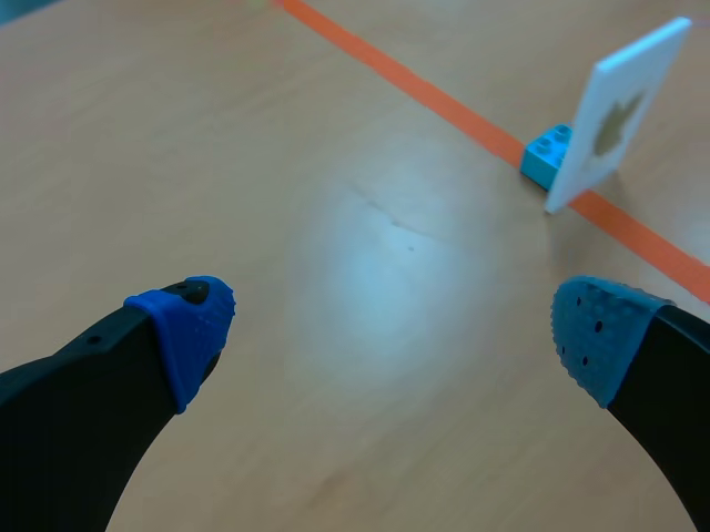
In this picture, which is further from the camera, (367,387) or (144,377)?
(367,387)

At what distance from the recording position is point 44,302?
0.248 meters

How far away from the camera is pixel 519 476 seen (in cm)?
18.6

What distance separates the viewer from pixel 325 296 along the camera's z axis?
0.774 ft

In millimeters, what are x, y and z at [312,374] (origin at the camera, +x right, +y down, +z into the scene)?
(-23, 49, 216)

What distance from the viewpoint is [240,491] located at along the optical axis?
0.192 metres

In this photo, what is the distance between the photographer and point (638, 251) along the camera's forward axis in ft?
0.773

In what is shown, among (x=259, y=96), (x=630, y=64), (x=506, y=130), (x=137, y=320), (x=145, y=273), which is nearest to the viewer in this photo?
(x=137, y=320)

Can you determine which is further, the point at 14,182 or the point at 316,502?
the point at 14,182

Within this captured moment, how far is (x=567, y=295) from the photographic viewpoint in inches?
4.06

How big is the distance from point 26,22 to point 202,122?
0.245 m

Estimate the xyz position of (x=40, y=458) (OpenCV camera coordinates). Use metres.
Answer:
(-0.046, 0.027, 0.063)

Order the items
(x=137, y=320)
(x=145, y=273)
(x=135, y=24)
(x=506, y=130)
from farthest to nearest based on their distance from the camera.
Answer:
(x=135, y=24)
(x=506, y=130)
(x=145, y=273)
(x=137, y=320)

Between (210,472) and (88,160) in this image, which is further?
(88,160)

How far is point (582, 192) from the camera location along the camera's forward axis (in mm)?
257

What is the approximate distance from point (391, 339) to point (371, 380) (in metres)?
0.023

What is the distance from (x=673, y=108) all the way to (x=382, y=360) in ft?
0.854

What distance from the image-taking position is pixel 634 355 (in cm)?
8.4

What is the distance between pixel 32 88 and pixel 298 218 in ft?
0.883

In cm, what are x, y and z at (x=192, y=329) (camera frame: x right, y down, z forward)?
(-3.8, 1.3, 9.8)

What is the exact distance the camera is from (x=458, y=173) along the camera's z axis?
27.1cm

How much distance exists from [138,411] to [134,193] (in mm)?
239

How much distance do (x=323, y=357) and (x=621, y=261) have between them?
16.8 cm
